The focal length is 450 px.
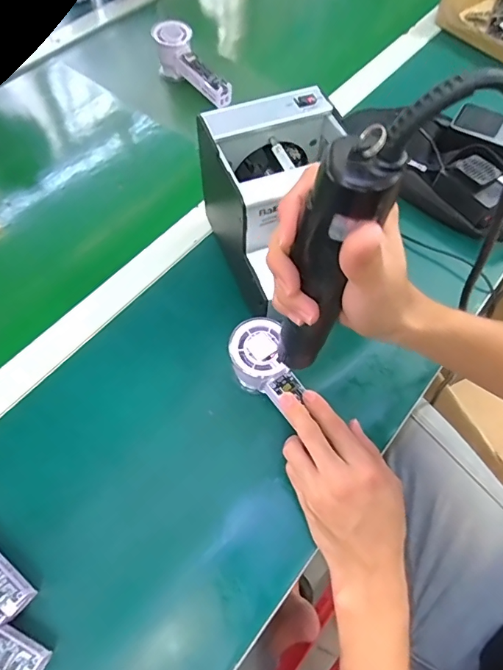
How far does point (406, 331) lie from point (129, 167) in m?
0.48

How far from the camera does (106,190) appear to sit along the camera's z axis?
23.30 inches

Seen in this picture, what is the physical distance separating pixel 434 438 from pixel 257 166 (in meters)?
0.42

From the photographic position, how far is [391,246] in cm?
24.8

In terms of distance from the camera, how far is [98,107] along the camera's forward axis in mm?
676

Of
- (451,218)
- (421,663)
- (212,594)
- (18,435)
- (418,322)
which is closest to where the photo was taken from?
(418,322)

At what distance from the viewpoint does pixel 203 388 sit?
0.44 m

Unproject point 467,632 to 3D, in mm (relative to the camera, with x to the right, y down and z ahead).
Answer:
(232, 319, 482)

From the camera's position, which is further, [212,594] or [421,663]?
[421,663]

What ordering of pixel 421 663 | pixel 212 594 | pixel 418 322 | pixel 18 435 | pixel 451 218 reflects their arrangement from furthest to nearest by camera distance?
pixel 451 218
pixel 421 663
pixel 18 435
pixel 212 594
pixel 418 322

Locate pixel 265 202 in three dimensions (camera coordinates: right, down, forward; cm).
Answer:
(1.1, -11.0, 37.2)

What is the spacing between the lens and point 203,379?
1.469ft

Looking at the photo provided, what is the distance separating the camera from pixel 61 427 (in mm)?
426

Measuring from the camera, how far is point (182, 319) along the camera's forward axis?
0.48 m

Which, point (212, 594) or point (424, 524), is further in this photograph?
point (424, 524)

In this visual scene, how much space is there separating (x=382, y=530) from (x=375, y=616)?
0.200 feet

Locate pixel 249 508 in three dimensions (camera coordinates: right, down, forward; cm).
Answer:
(-0.2, 15.4, 39.9)

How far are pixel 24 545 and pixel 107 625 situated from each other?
96 mm

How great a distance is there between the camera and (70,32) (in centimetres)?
87.5

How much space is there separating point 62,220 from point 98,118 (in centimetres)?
18.9

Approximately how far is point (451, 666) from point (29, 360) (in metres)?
0.55

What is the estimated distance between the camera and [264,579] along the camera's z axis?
0.37 m

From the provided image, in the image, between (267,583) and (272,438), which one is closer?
(267,583)
